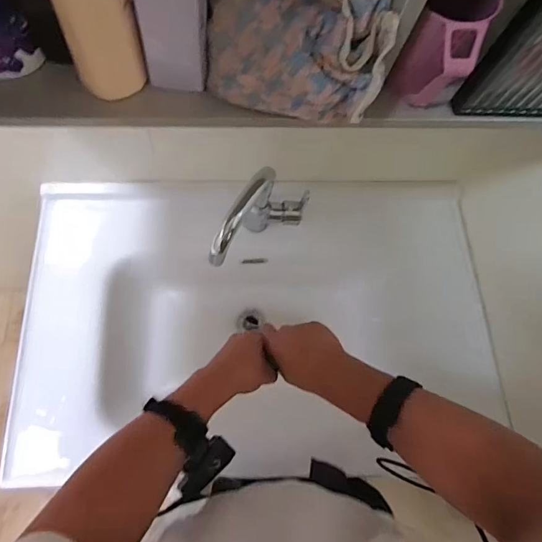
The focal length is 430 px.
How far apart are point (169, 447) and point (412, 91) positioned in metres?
0.43

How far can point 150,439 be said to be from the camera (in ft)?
1.47

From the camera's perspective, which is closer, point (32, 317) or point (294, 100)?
point (294, 100)

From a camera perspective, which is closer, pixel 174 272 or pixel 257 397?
pixel 257 397

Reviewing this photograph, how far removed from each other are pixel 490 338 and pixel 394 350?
0.536 feet

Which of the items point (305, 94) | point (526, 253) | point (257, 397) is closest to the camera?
point (305, 94)

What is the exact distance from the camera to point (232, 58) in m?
0.36

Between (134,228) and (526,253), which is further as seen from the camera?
(134,228)

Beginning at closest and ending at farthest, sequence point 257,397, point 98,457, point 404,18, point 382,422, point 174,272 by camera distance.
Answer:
point 404,18, point 98,457, point 382,422, point 257,397, point 174,272

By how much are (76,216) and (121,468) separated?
1.579 ft

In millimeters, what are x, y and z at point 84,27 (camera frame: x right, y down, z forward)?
(-156, -205, 329)

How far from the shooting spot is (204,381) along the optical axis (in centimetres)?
52.0

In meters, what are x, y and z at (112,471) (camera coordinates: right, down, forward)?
(-0.156, 0.193, 0.420)

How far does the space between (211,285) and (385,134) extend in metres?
0.48

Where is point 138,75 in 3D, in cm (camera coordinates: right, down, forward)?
(-12.9, -18.9, 38.8)

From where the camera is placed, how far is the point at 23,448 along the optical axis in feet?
2.17

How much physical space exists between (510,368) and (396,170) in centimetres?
42.2

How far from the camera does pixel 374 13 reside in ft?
1.12

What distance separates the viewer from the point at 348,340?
0.82 meters

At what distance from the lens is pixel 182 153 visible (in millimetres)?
856

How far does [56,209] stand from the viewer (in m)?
0.72

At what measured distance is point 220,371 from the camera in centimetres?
53.7

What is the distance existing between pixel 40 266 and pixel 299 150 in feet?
1.92
